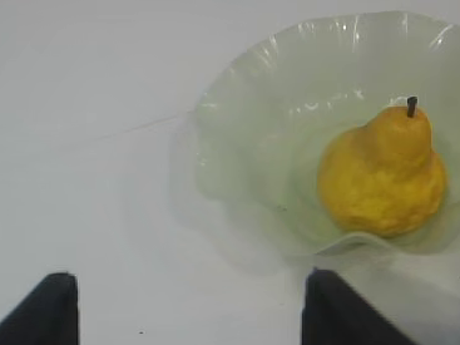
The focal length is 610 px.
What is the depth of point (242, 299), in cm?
38.6
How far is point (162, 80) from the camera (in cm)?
55.4
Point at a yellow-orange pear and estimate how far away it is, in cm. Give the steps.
Location: (384, 177)
Endpoints: (321, 203), (437, 153)
Apparent size = √((437 − 321)² + (203 − 153)²) = 126 px
Physical size ≈ 7.2 cm
Distance = focal length × physical size / apparent size = 610 × 7.2 / 126 = 34.9 cm
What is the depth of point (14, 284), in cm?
43.7
